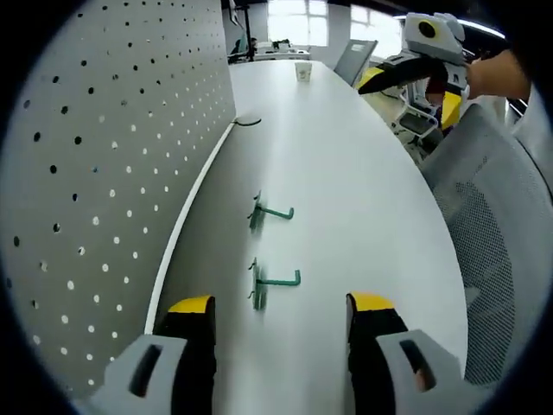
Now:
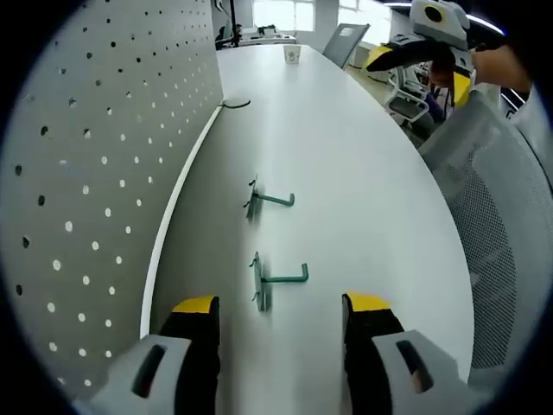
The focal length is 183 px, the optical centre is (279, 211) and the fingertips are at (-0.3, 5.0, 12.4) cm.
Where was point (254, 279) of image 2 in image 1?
[251, 281]
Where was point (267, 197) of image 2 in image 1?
[269, 210]
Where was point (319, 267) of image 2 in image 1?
[312, 273]
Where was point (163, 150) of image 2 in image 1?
[179, 163]
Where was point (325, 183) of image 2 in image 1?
[324, 198]
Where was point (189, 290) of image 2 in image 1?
[193, 291]
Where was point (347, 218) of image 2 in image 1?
[343, 230]
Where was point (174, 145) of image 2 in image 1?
[188, 159]
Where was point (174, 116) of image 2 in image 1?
[189, 133]
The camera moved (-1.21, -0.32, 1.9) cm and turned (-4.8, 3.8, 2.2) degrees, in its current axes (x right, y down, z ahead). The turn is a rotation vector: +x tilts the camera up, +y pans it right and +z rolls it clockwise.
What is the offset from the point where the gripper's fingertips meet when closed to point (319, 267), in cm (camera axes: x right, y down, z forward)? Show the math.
Match in image 1: (312, 273)
Lens distortion: small
With the camera's turn undone = (312, 273) rotated by (4.8, -3.8, -2.2) degrees = (301, 255)
Disparity in x = 301 − 319 = -18 px
Pixels from centre = 301 − 279 = 22 px
Depth = (focal length × move right − pixels from centre × move ahead) / disparity = (183 × (-1.21) − 22 × 1.9) / (-18) = (-221.43 − 41.8) / (-18) = -263.23 / (-18) = 14.6 cm
Right of the camera ≈ 3.3 cm
Down from the camera ≈ 4.7 cm
From the fingertips = (right, down, depth) − fingertips = (3.3, 4.7, 14.6) − (-0.3, 5.0, 12.4) = (3.6, -0.3, 2.2) cm
Between the fingers? no
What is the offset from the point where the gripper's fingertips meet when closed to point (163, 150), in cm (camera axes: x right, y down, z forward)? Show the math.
Match in image 1: (179, 163)
Lens distortion: too large to triangulate
Depth by eye ≈ 15.2 cm
Right of the camera ≈ -11.8 cm
Down from the camera ≈ -6.3 cm
From the fingertips = (right, down, depth) − fingertips = (-11.8, -6.3, 15.2) − (-0.3, 5.0, 12.4) = (-11.5, -11.3, 2.8) cm
Between the fingers? no
